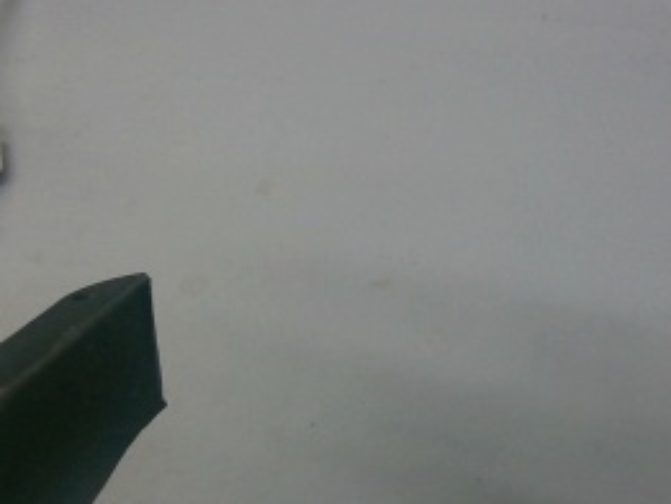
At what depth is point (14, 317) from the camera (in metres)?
0.18

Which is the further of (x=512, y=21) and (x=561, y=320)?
(x=512, y=21)

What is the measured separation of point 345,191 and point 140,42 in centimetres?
14.8

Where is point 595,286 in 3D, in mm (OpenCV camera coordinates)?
(74, 10, 153)

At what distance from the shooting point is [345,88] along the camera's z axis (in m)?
0.22

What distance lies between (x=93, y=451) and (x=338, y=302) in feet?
0.31

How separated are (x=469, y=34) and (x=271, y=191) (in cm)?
11.2

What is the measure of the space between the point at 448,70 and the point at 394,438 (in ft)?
0.49

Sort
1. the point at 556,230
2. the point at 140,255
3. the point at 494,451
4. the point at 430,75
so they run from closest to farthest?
the point at 494,451 → the point at 556,230 → the point at 140,255 → the point at 430,75

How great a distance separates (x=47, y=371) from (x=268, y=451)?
0.279 feet

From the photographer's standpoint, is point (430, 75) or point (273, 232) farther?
point (430, 75)

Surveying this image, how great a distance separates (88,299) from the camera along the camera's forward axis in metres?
0.08

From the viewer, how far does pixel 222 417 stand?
150 millimetres

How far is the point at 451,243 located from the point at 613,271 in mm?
47

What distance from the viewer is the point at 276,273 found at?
0.575 feet

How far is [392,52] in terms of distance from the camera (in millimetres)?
234

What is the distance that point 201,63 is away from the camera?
252 millimetres

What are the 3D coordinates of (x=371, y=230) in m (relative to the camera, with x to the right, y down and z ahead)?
(0.012, -0.007, 0.179)

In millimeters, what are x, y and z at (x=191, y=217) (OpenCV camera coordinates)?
(-49, -12, 196)

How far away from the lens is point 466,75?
21.7 centimetres

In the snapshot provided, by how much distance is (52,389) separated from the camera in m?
0.07

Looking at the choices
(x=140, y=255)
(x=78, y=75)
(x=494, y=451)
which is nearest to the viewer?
(x=494, y=451)

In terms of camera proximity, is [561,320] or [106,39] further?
[106,39]
